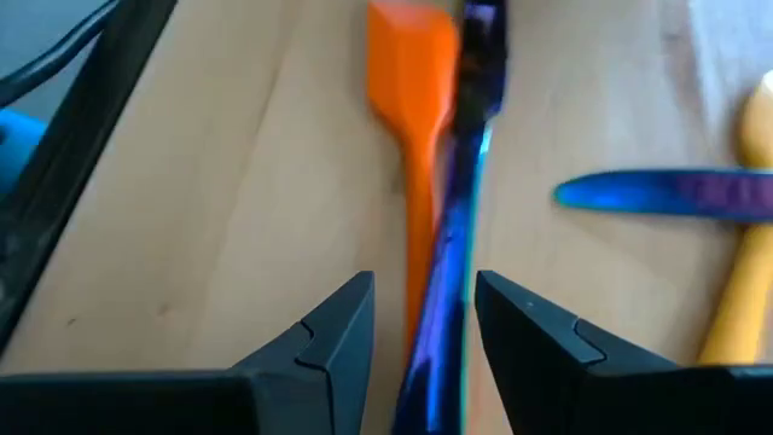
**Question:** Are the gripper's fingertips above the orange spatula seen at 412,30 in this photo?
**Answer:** no

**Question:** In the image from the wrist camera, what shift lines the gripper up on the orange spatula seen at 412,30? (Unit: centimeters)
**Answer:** left 0.3 centimeters, then up 7.1 centimeters

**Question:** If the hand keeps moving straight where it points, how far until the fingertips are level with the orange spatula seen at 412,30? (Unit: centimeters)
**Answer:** 7.3 centimeters

